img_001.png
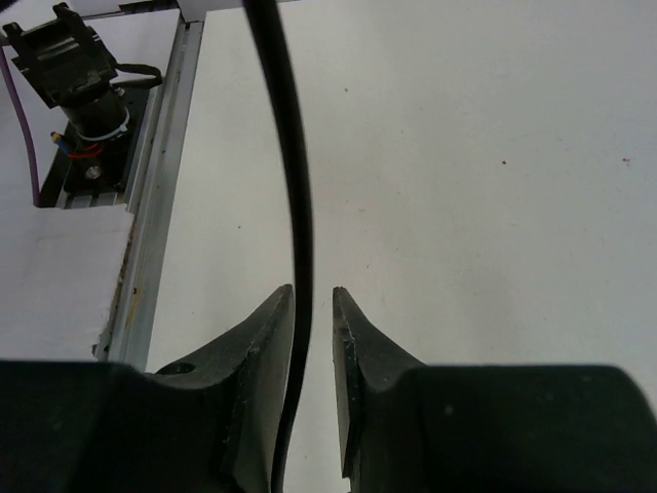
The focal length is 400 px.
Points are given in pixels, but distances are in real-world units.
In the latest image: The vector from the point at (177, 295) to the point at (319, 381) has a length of 15.9 cm.
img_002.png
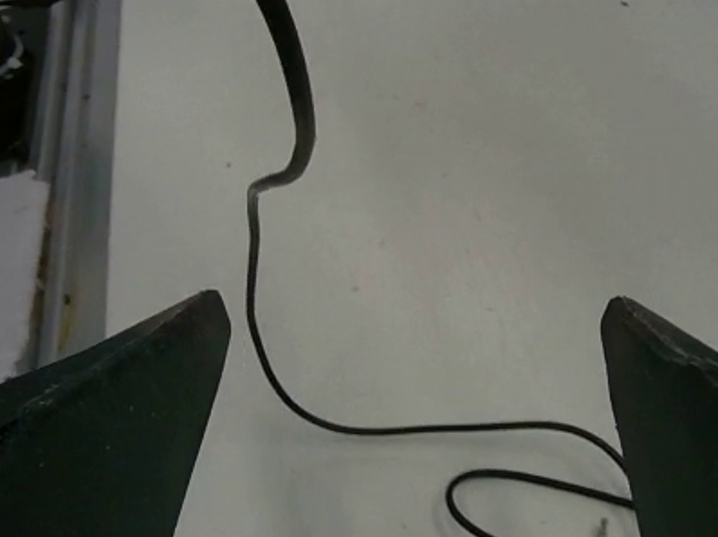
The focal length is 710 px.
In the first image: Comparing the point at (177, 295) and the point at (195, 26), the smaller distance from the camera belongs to the point at (177, 295).
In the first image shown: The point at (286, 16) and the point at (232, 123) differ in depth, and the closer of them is the point at (232, 123).
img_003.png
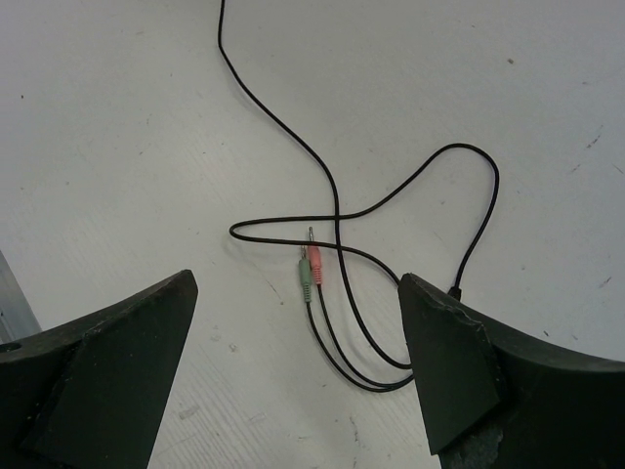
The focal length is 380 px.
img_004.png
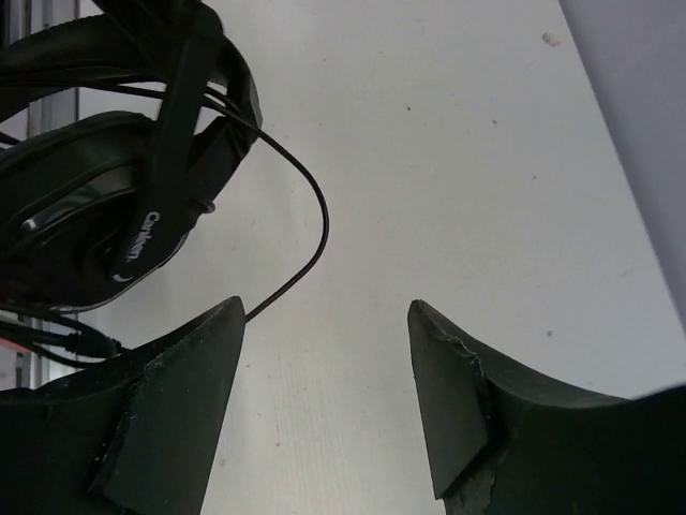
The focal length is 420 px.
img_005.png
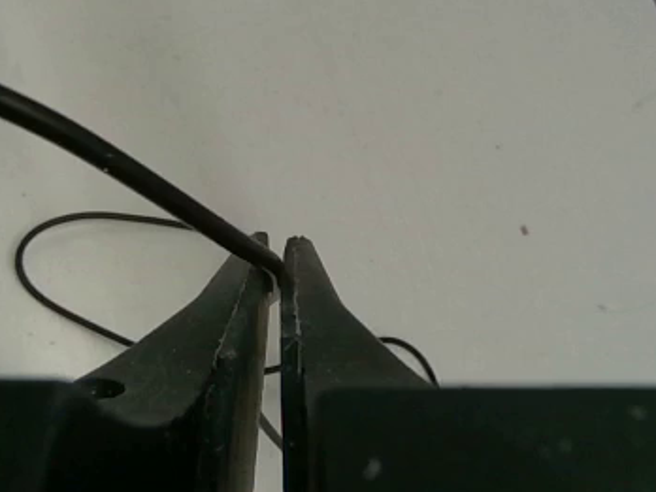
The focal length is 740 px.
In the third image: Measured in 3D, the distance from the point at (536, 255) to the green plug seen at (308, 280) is 18.9 cm.
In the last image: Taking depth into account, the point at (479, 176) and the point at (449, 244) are 5.3 cm apart.
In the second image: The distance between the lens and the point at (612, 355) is 14.0 cm.
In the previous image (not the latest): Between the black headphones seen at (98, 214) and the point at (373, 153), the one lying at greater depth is the point at (373, 153).
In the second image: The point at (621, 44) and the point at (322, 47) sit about 21.1 cm from each other.
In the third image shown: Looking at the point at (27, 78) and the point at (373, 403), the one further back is the point at (27, 78).
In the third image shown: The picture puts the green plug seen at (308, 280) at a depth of 29.3 cm.
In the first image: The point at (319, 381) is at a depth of 32.5 cm.
